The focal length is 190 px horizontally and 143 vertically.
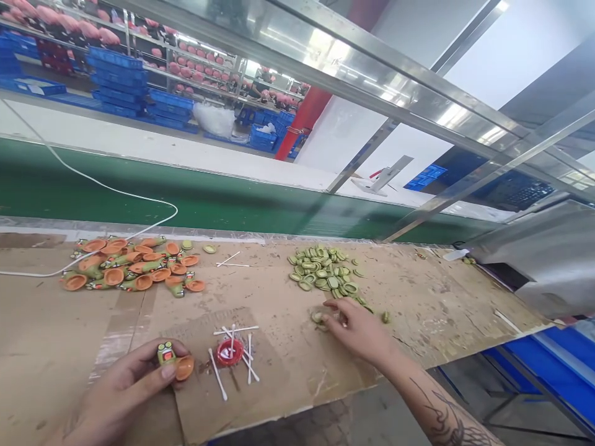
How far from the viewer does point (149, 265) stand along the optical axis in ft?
1.034

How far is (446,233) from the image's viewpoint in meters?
1.754

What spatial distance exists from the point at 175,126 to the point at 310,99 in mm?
2438

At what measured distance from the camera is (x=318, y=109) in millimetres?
1625

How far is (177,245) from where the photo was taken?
392mm

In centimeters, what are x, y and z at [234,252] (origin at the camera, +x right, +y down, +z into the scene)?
(-15.6, 9.6, 45.9)

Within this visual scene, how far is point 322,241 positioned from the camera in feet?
2.151

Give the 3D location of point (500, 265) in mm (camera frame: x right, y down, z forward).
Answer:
(898, 257, 1028)

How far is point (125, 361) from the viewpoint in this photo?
0.611 ft

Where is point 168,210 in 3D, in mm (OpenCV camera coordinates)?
(-358, -47, 485)

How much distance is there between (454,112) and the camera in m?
0.639

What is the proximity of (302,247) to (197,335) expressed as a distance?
0.371 m

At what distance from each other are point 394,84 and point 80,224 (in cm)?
93.9

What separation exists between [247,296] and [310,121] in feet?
6.180

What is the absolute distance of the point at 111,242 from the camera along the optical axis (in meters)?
0.326

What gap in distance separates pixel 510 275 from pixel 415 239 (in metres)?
0.544

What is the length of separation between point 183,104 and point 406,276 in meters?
3.645

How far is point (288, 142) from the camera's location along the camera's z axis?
179.4 cm
